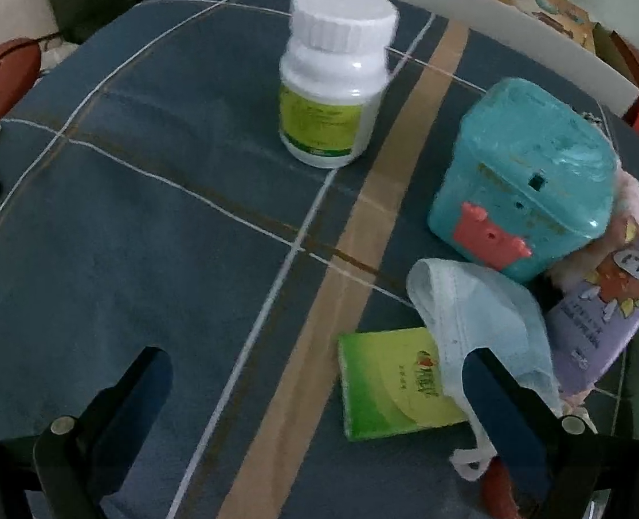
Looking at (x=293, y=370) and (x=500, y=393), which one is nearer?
(x=500, y=393)

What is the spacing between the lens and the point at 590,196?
0.389 ft

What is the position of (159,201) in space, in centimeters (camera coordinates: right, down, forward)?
(-9.4, -3.4, 19.0)

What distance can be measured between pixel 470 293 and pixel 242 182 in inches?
5.49

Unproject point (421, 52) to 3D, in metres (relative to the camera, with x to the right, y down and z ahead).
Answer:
(0.097, -0.195, 0.282)

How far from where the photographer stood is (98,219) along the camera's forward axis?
0.592ft

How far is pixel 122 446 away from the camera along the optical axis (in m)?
0.07

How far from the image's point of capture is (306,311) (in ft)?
0.57

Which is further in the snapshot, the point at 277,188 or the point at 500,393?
the point at 277,188

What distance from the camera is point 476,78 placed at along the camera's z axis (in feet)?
0.91

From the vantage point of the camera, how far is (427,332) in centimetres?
15.2

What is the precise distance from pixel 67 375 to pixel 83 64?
283 mm

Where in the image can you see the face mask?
[483,321]

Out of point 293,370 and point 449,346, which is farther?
point 293,370

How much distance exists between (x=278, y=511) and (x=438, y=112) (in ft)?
0.91

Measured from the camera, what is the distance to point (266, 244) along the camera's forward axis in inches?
7.34

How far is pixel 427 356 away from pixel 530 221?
0.07m

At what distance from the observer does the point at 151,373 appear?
0.09 meters
